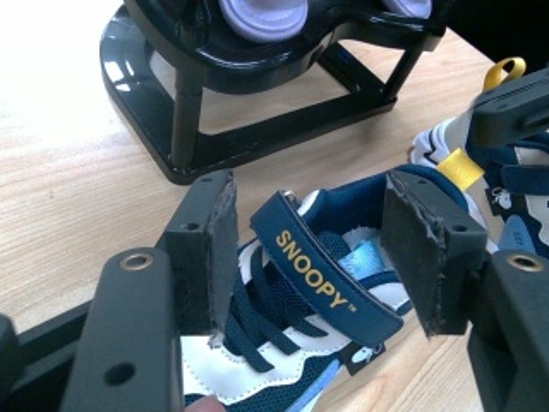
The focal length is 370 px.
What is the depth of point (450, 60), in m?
0.526
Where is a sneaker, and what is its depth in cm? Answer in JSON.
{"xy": [530, 198], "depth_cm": 26.9}
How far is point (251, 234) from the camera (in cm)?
26.1
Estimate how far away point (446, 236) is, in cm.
7.8
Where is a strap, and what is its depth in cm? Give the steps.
Position in the image: (350, 309)
Edge pixels: (259, 211), (383, 341)
Apparent size = sqrt((383 - 259)**2 + (341 - 211)**2) = 180 px
Real size ~ 8.0 cm
Depth = focal length * real size / apparent size = 370 * 8.0 / 180 = 16.4 cm
